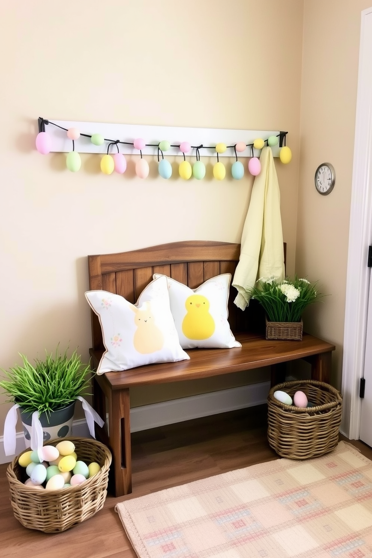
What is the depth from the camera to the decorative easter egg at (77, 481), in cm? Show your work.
Edges: (70, 483), (85, 477)
Actual size parallel to the image plane ≈ 6.4 cm
Apparent size = √((85 − 70)² + (483 − 477)²) = 16 px
Focal length ≈ 470 px
Distance = focal length × actual size / apparent size = 470 × 6.4 / 16 = 188.0 cm
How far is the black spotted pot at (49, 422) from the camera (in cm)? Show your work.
Edges: (20, 420), (74, 412)
Actual size parallel to the image plane ≈ 23.3 cm
Apparent size = √((74 − 20)² + (420 − 412)²) = 55 px
Distance = focal length × actual size / apparent size = 470 × 23.3 / 55 = 199.1 cm
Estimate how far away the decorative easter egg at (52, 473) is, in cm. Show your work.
Edges: (57, 465), (47, 482)
Actual size parallel to the image plane ≈ 7.7 cm
Apparent size = √((57 − 47)² + (482 − 465)²) = 20 px
Distance = focal length × actual size / apparent size = 470 × 7.7 / 20 = 180.9 cm
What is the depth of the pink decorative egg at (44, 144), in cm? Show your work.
Edges: (43, 132), (43, 154)
Actual size parallel to the image plane ≈ 9.9 cm
Apparent size = 154 − 132 = 22 px
Distance = focal length × actual size / apparent size = 470 × 9.9 / 22 = 211.5 cm
